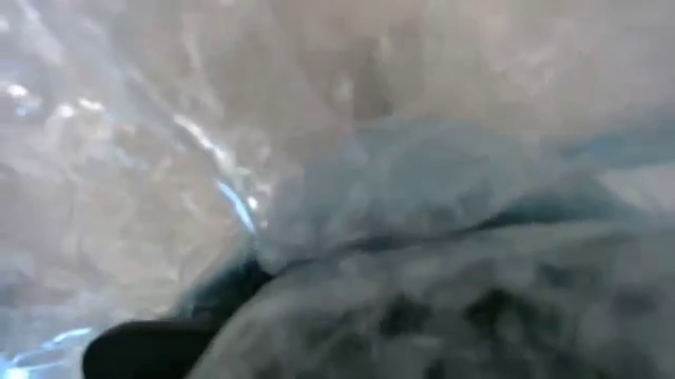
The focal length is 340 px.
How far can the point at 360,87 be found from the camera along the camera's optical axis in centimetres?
12.2

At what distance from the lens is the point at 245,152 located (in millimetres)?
135

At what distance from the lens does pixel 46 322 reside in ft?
0.55

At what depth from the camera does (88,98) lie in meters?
0.14

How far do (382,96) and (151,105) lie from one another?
0.09 metres

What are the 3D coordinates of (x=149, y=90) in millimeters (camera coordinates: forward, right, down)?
(131, -72, -39)

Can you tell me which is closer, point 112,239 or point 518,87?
point 518,87

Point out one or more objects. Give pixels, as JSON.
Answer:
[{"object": "mug", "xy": [423, 180]}]

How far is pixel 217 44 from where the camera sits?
12.3 centimetres

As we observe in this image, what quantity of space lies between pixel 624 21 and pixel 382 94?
3.06 inches

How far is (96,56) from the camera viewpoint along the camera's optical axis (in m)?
0.13

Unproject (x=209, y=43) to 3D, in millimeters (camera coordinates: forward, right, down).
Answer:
(123, -46, -53)

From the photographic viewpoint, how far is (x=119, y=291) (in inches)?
6.38

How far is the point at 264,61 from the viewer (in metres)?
0.12

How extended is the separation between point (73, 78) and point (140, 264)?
0.08 m

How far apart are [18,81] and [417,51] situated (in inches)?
6.15

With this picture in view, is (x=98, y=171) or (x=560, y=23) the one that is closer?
(x=560, y=23)
